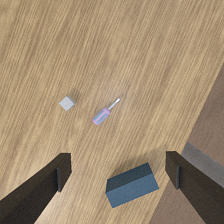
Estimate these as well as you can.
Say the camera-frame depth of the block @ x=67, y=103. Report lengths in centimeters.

The camera is 39.5 centimeters from the block @ x=67, y=103.

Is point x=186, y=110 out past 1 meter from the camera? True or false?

False

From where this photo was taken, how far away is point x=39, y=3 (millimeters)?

398 millimeters or so.

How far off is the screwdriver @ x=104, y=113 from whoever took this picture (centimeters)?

Looks like 39.8 centimeters.

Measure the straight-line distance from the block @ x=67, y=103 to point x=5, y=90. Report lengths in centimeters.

Straight line: 16.0 centimeters.

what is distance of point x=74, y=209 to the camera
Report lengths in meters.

The camera is 0.450 meters from point x=74, y=209.

